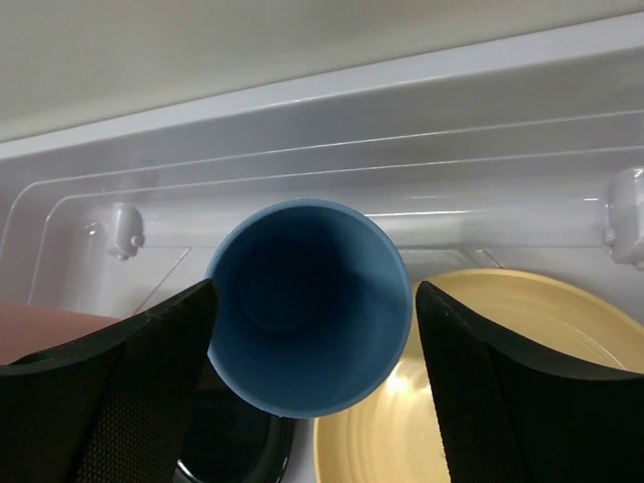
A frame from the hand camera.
Operator: How far off is the plate seen at x=383, y=440 from the hand's fingertips? A rough figure will do.
Robot: Roughly 144 mm
Operator: How far would the fingers have to move in a straight line to touch the blue cup? A rough figure will do.
Robot: Roughly 58 mm
